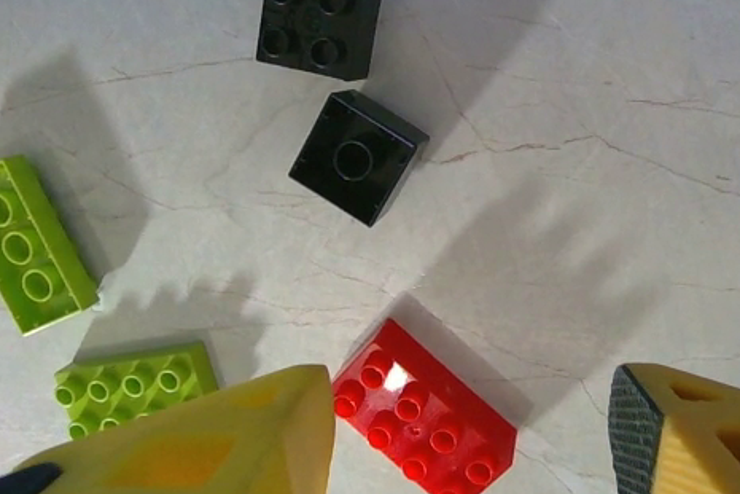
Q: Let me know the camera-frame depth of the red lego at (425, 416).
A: I'd say 21.1 cm.
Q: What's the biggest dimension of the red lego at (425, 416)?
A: It's 6.3 cm long.
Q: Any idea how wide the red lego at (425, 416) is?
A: Something like 3.6 cm.
